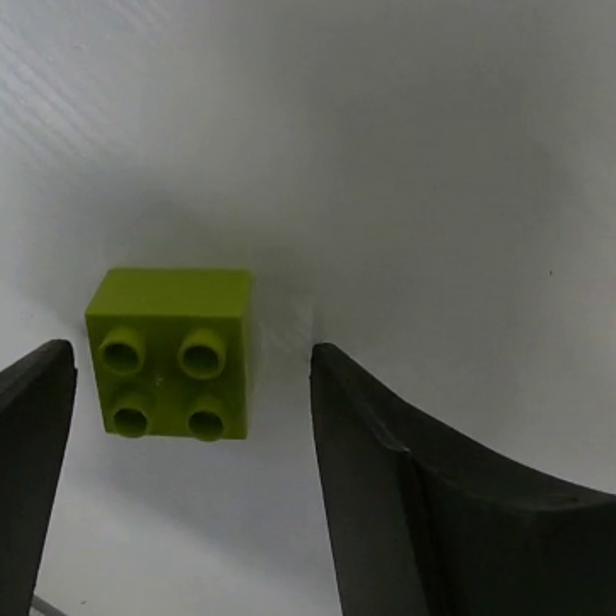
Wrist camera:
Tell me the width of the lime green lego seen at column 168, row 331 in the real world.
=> about 3.0 cm
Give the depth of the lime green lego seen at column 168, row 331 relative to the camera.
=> about 12.9 cm
